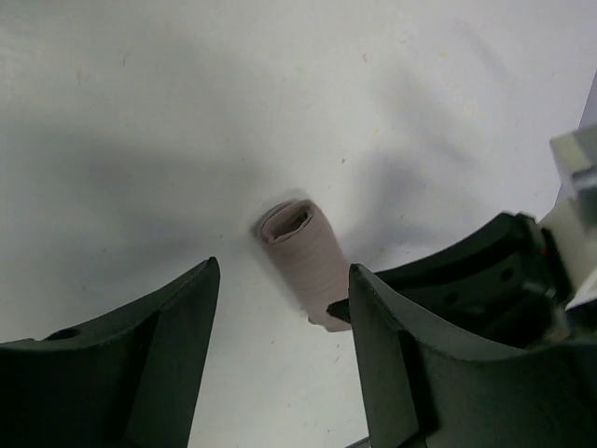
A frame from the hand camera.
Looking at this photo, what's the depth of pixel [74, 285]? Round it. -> 7 in
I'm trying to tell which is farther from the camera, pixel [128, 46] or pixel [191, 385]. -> Pixel [128, 46]
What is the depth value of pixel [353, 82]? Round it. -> 10 in
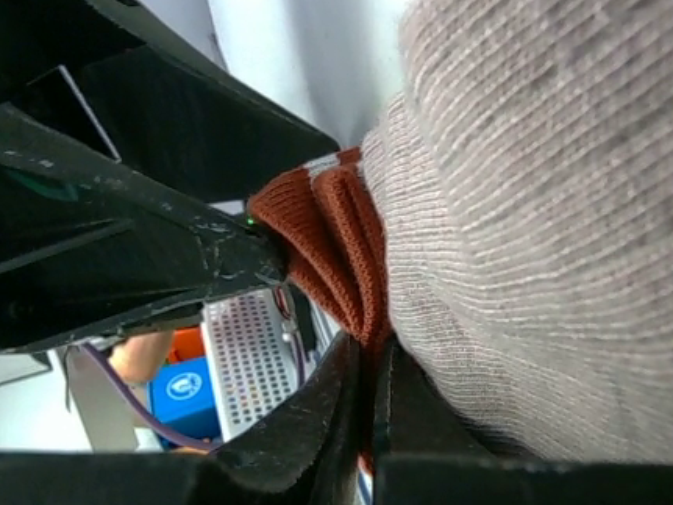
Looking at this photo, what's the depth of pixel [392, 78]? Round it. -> 5 in
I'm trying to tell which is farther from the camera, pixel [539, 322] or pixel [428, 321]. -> Pixel [428, 321]
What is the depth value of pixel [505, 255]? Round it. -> 3 in
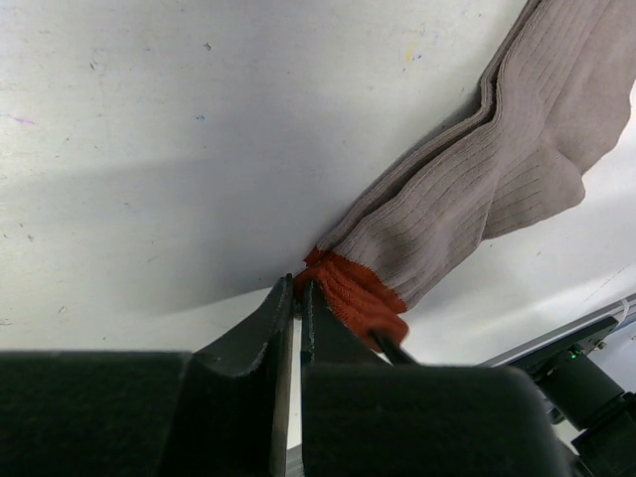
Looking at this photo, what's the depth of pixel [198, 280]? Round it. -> 5 in
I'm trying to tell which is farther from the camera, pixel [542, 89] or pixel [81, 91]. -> Pixel [542, 89]
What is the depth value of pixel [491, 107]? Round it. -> 6 in
